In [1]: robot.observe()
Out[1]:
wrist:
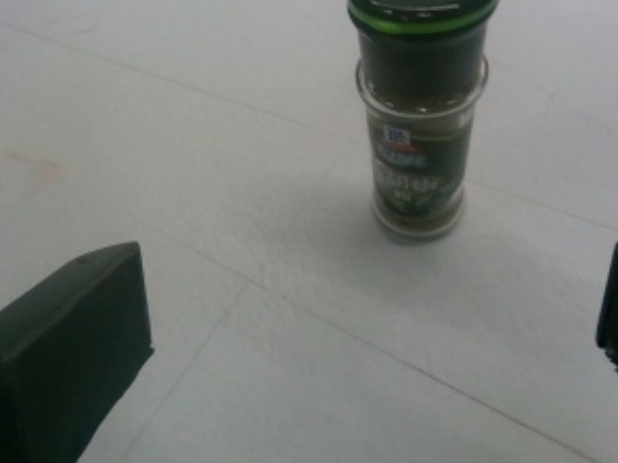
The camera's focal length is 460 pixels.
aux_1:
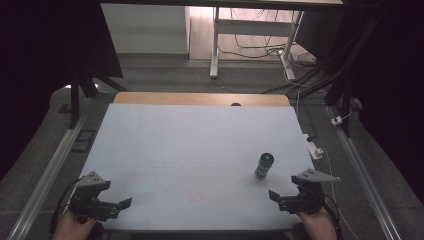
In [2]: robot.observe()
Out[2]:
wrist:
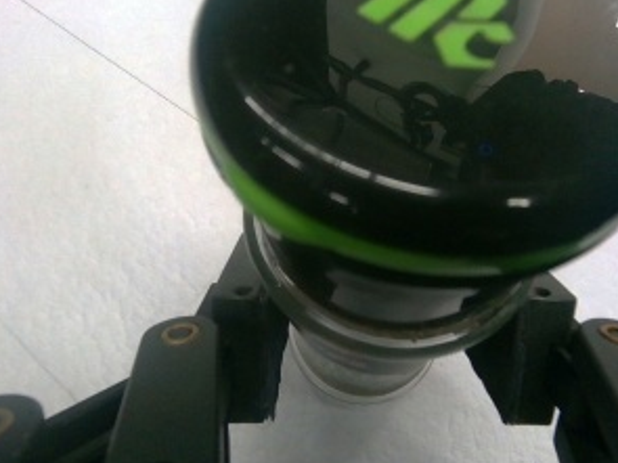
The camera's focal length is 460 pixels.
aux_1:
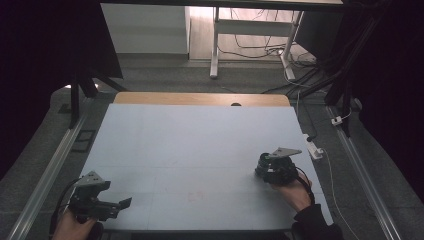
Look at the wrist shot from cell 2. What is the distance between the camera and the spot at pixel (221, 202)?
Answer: approx. 158 millimetres
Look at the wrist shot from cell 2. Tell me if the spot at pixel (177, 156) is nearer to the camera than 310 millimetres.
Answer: yes
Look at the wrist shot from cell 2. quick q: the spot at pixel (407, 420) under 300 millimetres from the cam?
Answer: yes
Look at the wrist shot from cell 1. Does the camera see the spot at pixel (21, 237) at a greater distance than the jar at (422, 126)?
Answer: yes
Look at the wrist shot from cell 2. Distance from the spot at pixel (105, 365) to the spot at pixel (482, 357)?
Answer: approx. 108 millimetres
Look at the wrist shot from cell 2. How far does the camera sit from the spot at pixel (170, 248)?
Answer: approx. 152 millimetres
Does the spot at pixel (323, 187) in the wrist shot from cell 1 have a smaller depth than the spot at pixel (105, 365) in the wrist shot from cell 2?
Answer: no
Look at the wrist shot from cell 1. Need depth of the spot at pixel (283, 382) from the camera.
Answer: approx. 180 millimetres
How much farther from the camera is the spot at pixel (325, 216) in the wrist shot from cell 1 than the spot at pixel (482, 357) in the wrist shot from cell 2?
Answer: 134 millimetres
